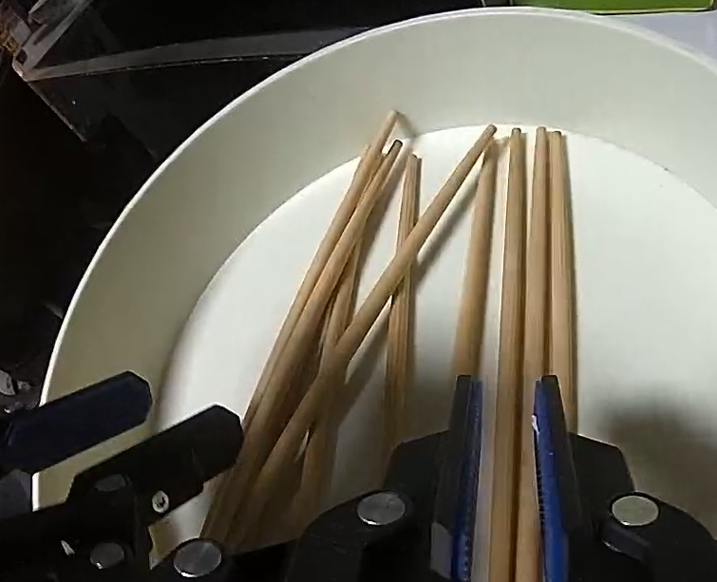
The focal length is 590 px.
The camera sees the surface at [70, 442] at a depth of 16.9 cm.
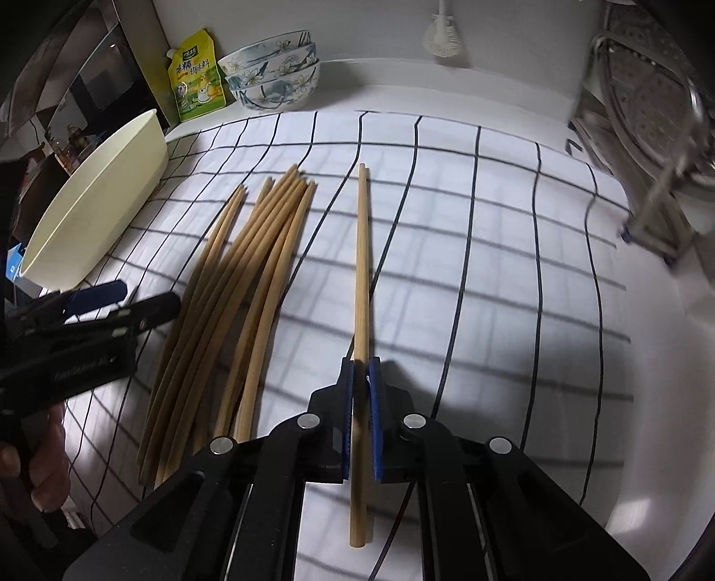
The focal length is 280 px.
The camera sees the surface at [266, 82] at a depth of 21.5 cm.
